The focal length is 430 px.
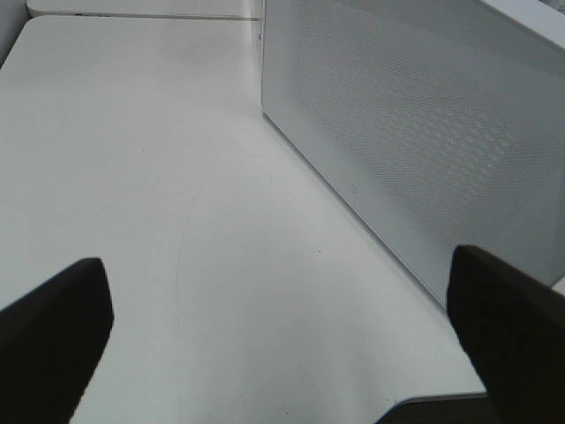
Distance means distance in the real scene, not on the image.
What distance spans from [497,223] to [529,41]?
4.77 inches

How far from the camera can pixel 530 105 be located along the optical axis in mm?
248

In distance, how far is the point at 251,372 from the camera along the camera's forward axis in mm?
343

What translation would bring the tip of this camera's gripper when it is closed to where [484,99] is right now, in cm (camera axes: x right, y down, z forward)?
(12.6, -8.9, 15.1)

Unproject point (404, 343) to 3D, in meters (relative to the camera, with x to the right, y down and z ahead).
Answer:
(0.104, 0.126, 0.368)

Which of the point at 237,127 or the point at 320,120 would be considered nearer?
the point at 320,120

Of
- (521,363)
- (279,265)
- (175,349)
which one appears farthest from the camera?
(279,265)

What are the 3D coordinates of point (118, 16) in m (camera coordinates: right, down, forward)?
(-0.250, -0.272, 0.678)

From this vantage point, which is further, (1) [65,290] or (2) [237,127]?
(2) [237,127]

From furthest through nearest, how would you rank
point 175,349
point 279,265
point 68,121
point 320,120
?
point 68,121 > point 320,120 > point 279,265 > point 175,349

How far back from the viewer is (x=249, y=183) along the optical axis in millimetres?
471

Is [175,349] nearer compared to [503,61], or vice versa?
[503,61]

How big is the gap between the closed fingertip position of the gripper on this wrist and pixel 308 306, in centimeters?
27.1

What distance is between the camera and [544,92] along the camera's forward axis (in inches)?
9.36

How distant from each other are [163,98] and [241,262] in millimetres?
262

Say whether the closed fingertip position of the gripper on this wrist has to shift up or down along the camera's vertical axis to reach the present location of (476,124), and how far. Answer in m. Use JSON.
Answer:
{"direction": "up", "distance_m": 0.076}

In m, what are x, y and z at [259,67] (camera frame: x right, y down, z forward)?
(-0.030, -0.176, 0.614)

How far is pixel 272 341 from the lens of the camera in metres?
0.360

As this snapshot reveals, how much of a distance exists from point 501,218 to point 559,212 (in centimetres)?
4.0

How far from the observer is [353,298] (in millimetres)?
391

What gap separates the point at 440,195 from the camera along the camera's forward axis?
0.335 meters

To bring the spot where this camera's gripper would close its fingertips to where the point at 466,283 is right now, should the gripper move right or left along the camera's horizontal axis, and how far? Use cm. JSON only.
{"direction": "right", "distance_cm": 4.8}

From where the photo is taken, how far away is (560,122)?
23.7 centimetres

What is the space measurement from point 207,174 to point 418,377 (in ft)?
0.926

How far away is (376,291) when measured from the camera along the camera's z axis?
396 millimetres

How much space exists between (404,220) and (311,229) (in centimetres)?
9.5

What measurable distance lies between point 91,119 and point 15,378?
490mm
